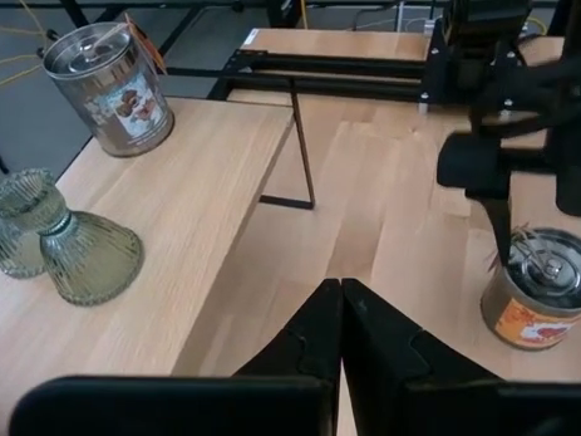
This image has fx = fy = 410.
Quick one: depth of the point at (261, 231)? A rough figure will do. 50cm
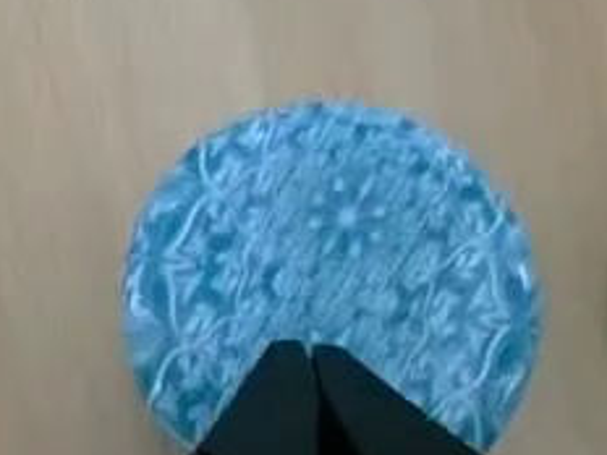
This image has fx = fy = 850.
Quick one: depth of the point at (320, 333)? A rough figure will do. 12cm
